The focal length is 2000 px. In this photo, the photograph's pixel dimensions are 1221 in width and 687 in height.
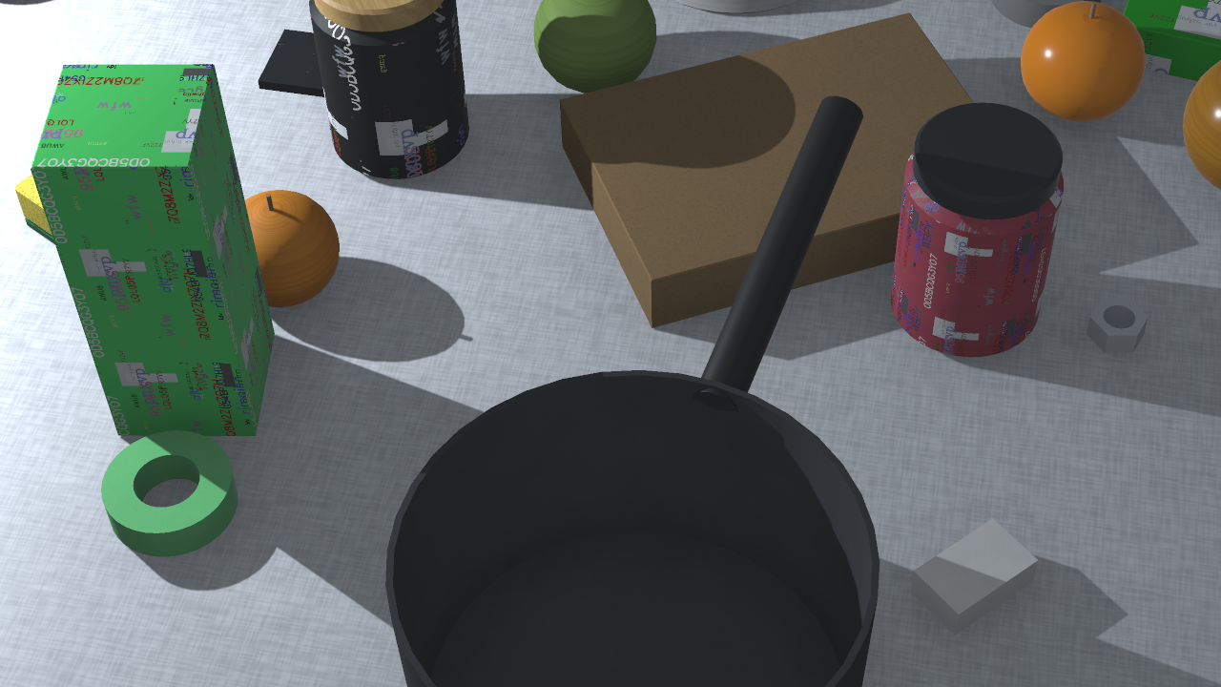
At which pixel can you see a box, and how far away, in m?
[734,153], 1.083 m

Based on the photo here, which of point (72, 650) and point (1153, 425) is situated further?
point (1153, 425)

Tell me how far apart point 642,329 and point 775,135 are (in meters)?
0.14

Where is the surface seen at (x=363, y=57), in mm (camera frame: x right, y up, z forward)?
(-130, 151, 1056)

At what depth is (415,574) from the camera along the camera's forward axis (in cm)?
85.8

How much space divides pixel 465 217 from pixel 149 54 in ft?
0.81

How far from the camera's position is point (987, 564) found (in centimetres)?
92.2

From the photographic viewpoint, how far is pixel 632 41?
44.58 inches

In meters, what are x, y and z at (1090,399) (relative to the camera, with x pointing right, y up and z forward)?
(0.242, -0.028, 1.009)

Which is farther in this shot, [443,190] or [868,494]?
[443,190]

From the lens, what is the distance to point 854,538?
0.84 m

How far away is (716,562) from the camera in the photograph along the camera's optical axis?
943mm

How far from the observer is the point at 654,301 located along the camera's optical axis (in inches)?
40.66

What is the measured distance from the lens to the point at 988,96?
1163 mm

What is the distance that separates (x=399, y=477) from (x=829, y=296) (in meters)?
0.25

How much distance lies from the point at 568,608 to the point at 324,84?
34.4cm

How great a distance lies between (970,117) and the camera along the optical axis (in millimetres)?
982

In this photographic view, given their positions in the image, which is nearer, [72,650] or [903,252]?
[72,650]
